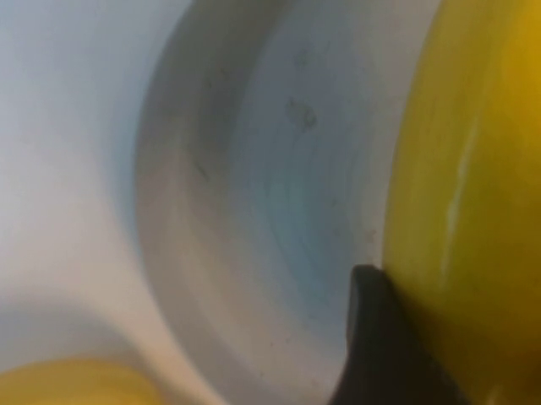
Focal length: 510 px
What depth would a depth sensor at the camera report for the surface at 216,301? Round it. Depth: 18 cm.
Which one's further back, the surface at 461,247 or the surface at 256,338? The surface at 256,338.
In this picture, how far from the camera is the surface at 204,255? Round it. 18 cm from the camera.
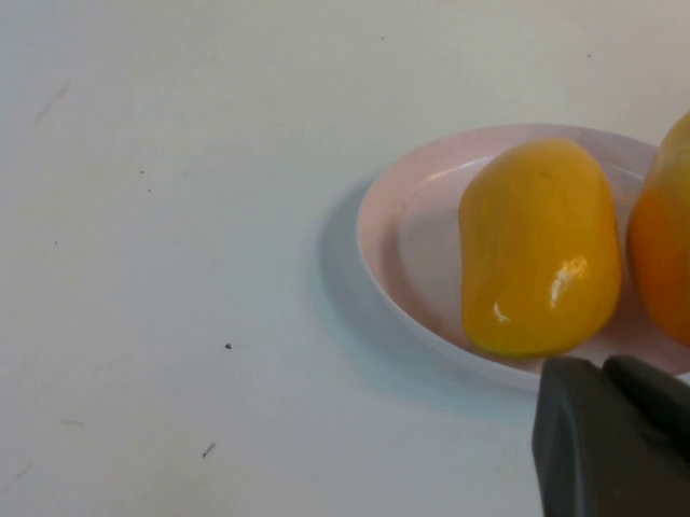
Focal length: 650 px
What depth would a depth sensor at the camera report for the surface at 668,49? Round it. Depth: 49 cm.
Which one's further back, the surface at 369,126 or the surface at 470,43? The surface at 470,43.
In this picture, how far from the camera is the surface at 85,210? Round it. 37 cm from the camera.
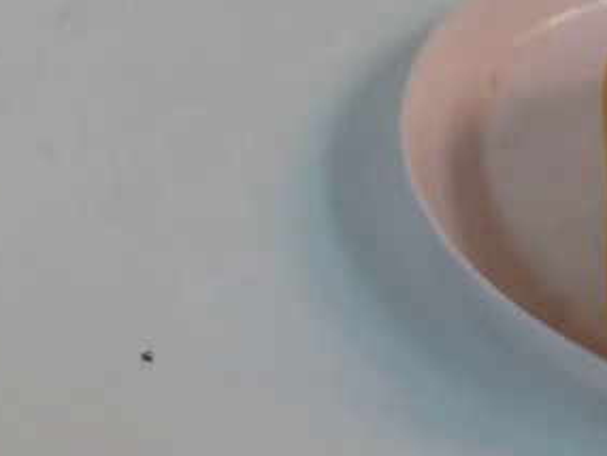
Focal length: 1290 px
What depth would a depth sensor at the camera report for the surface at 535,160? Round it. Depth: 33 cm.
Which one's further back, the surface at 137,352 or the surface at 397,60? The surface at 397,60.
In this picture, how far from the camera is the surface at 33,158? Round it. 35 cm from the camera.
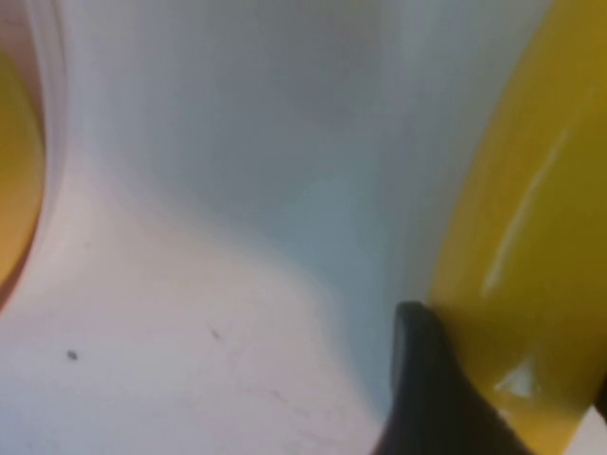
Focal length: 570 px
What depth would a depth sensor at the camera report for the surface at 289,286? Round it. Depth: 15 cm.
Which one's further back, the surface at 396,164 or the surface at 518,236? The surface at 396,164.
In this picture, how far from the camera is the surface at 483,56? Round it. 12 cm from the camera.
